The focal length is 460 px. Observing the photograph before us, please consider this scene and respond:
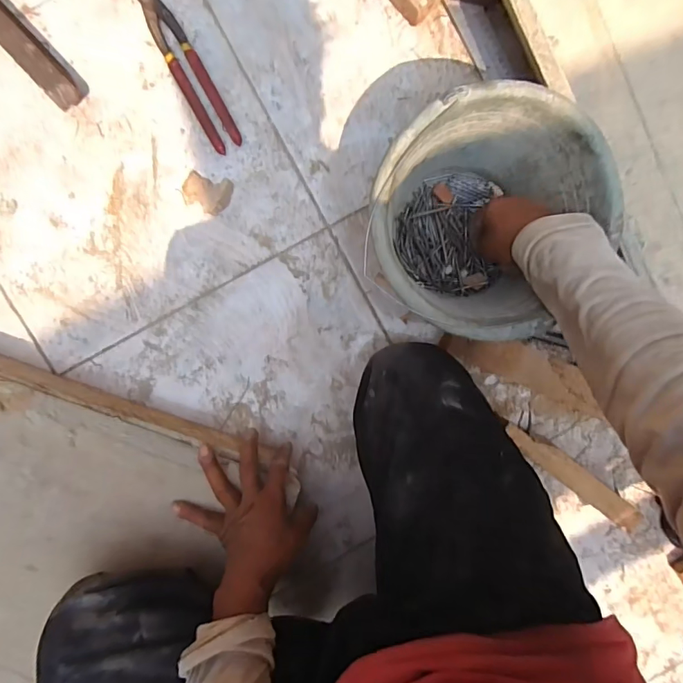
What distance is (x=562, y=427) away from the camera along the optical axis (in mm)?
645

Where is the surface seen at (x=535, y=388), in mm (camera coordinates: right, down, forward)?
(258, 62, 614)

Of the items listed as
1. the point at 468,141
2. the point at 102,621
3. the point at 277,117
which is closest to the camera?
the point at 102,621

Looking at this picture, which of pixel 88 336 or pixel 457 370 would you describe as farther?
pixel 88 336

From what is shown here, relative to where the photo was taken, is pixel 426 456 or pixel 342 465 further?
pixel 342 465

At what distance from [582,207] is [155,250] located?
0.505m

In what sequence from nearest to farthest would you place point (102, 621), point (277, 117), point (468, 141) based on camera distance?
point (102, 621)
point (468, 141)
point (277, 117)

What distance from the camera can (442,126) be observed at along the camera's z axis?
464mm

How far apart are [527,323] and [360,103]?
35.0 cm

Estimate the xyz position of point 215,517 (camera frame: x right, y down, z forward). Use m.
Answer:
(-0.145, 0.202, 0.535)

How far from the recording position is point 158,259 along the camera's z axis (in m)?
0.588

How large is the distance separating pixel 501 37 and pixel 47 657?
83.9 centimetres

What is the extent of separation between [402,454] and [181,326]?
1.071 ft

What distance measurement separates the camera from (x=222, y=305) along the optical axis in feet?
1.968

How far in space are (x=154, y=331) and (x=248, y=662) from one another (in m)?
0.387

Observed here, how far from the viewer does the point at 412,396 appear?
49.7cm

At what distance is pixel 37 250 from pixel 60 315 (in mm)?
87

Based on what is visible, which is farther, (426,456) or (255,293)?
(255,293)

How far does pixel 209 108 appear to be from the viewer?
0.566 m

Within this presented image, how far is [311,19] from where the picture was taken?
568 mm

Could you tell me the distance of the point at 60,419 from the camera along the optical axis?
0.522m

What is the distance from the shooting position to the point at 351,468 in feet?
2.079

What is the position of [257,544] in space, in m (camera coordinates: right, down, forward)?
(-0.085, 0.206, 0.474)
